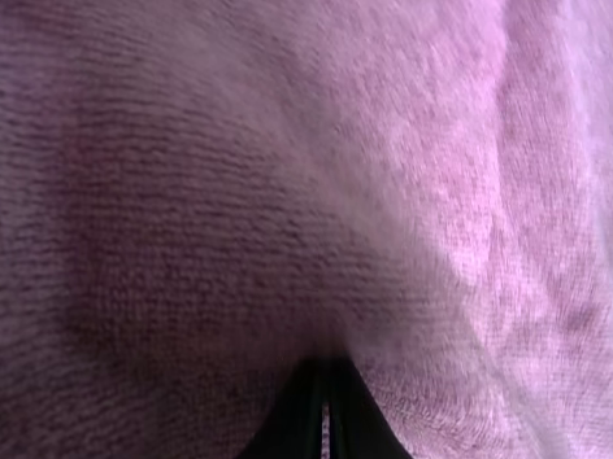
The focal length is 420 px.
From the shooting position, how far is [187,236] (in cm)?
8.1

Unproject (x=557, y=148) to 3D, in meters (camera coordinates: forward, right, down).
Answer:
(0.117, 0.072, -0.023)

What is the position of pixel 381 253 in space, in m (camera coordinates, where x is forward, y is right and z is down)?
(0.096, 0.017, 0.006)

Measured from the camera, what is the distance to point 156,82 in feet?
0.25

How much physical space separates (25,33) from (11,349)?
51 millimetres

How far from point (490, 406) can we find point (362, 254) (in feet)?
0.20

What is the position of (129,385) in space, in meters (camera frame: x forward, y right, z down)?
(0.078, -0.032, 0.029)

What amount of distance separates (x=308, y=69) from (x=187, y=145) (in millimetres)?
30

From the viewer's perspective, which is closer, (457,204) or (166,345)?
(166,345)

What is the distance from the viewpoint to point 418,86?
0.324ft

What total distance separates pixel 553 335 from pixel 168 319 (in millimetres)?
112

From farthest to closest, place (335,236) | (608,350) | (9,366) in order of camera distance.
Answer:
(608,350) > (335,236) > (9,366)

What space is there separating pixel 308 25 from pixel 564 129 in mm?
80

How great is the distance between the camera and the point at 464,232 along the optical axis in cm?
10.8

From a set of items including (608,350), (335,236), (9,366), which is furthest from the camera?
(608,350)

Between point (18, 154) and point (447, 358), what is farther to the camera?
point (447, 358)

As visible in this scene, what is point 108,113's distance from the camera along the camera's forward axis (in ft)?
0.24

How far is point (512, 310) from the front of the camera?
116mm

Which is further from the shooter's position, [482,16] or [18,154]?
[482,16]

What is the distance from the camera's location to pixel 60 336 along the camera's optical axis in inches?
2.88

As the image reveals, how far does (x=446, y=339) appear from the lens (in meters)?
0.11

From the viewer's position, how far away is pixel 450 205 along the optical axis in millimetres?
105
